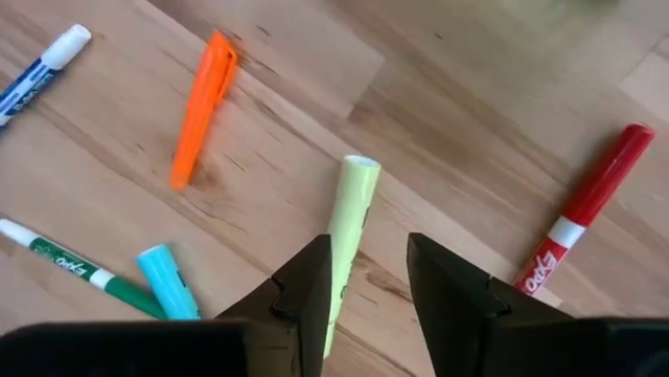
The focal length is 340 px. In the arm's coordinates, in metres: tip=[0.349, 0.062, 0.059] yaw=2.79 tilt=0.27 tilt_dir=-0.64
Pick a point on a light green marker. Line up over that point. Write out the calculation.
Light green marker: at (348, 226)
Going straight down, the gripper lands at: (395, 188)
Gap right in the image ~ -0.021 m
Gap up in the image ~ -0.017 m
Image right, in the arm's axes = (cos(yaw), sin(yaw)) = (cos(2.79), sin(2.79)) = (-0.939, 0.344)
Image up, in the arm's axes = (-sin(yaw), cos(yaw)) = (-0.344, -0.939)
Move = gap right * image right + gap up * image up = -0.021 * (-0.939, 0.344) + (-0.017) * (-0.344, -0.939) = (0.026, 0.009) m
New position = tip + move = (0.349, 0.062) + (0.026, 0.009) = (0.375, 0.071) m
Length of the move = sqrt(0.026**2 + 0.009**2) = 0.028 m
Lined up already (within 0.02 m)? 0.028 >= 0.02, so no
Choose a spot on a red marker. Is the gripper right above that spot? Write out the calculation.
Red marker: at (587, 207)
Going straight down, the gripper lands at: (395, 188)
Gap right in the image ~ 0.086 m
Gap up in the image ~ -0.002 m
Image right, in the arm's axes = (cos(yaw), sin(yaw)) = (cos(2.79), sin(2.79)) = (-0.939, 0.344)
Image up, in the arm's axes = (-sin(yaw), cos(yaw)) = (-0.344, -0.939)
Move = gap right * image right + gap up * image up = 0.086 * (-0.939, 0.344) + (-0.002) * (-0.344, -0.939) = (-0.080, 0.031) m
New position = tip + move = (0.349, 0.062) + (-0.080, 0.031) = (0.269, 0.093) m
Length of the move = sqrt((-0.080)**2 + 0.031**2) = 0.086 m
Lined up (within 0.02 m)? 0.086 >= 0.02, so no
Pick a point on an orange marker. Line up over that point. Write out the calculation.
Orange marker: at (202, 107)
Going straight down, the gripper lands at: (395, 188)
Gap right in the image ~ -0.100 m
Gap up in the image ~ 0.039 m
Image right, in the arm's axes = (cos(yaw), sin(yaw)) = (cos(2.79), sin(2.79)) = (-0.939, 0.344)
Image up, in the arm's axes = (-sin(yaw), cos(yaw)) = (-0.344, -0.939)
Move = gap right * image right + gap up * image up = -0.100 * (-0.939, 0.344) + 0.039 * (-0.344, -0.939) = (0.080, -0.071) m
New position = tip + move = (0.349, 0.062) + (0.080, -0.071) = (0.429, -0.009) m
Length of the move = sqrt(0.080**2 + (-0.071)**2) = 0.107 m
Lined up already (within 0.02 m)? 0.107 >= 0.02, so no
